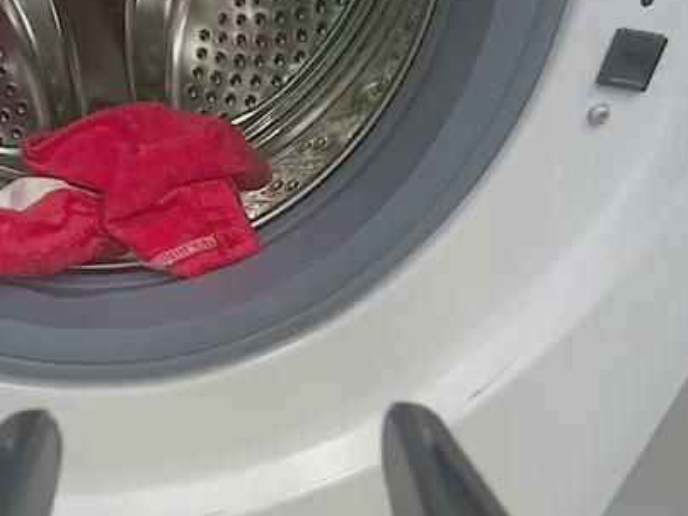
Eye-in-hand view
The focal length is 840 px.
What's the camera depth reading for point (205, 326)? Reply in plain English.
I'd say 35.6 centimetres.

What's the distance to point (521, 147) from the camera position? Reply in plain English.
Around 35.8 centimetres.

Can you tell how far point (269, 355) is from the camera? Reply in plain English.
Roughly 37.6 centimetres from the viewpoint.

